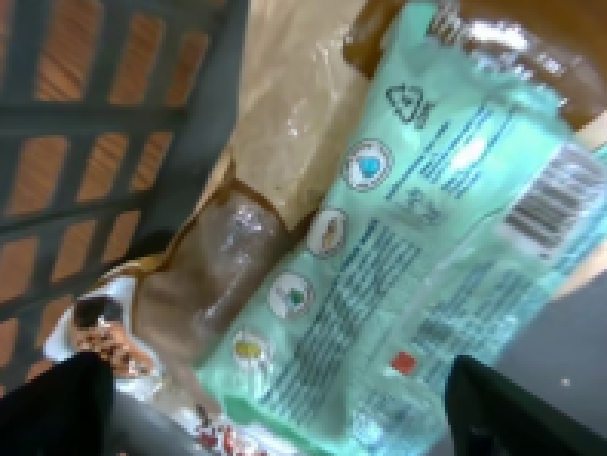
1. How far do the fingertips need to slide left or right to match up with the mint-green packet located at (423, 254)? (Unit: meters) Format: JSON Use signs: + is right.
{"right_m": 0.040}
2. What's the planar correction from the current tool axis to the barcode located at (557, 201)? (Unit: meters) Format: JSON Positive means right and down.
{"right_m": 0.072, "down_m": -0.033}
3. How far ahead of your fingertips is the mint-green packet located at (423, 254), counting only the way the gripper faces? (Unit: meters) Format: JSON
{"answer_m": 0.023}
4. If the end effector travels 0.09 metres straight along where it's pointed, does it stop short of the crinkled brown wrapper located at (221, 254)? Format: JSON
{"answer": false}
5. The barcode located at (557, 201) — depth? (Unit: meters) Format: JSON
{"answer_m": 0.102}
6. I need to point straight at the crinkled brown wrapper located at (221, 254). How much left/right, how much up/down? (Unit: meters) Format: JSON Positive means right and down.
{"right_m": -0.016, "down_m": -0.006}
